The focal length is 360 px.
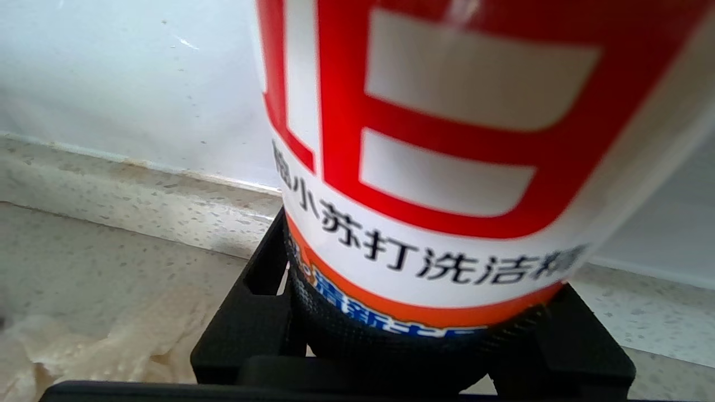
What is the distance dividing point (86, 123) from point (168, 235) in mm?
67

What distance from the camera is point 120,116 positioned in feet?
0.565

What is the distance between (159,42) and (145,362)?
12.1 cm

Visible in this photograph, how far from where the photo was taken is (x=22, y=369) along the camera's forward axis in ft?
0.458

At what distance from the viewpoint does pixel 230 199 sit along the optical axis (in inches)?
7.70

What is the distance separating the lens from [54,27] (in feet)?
0.485

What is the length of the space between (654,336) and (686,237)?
0.050 metres

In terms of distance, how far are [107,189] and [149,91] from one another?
5.8cm

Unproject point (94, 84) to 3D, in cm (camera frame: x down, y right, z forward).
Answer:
(-5.5, -11.9, 16.3)

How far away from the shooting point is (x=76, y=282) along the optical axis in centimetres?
17.1

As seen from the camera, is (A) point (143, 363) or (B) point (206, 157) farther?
(B) point (206, 157)

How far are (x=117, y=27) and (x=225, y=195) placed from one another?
0.087 metres

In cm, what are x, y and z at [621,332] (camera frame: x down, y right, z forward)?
(5.9, 12.4, 17.0)

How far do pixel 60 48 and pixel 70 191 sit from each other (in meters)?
0.070

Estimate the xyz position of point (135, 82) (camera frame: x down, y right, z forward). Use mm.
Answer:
(-54, -97, 158)

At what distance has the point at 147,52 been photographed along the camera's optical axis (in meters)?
0.147

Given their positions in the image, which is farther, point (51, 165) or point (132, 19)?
point (51, 165)

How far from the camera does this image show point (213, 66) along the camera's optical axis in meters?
0.147

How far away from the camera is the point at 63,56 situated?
0.156 metres

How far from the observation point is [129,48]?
14.7 centimetres

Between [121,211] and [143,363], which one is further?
[121,211]
